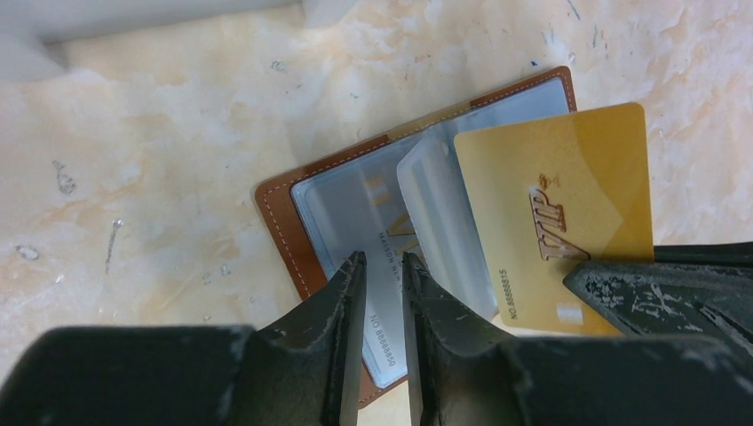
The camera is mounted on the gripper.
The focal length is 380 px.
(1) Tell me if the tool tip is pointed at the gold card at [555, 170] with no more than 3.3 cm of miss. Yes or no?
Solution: No.
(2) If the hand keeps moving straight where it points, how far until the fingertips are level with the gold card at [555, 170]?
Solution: Looks like 7 mm.
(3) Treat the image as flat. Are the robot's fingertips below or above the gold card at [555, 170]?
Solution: The robot's fingertips appear below the gold card at [555, 170] in the image.
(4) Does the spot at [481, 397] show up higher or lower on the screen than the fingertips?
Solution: In the picture, the spot at [481, 397] appears lower than the fingertips.
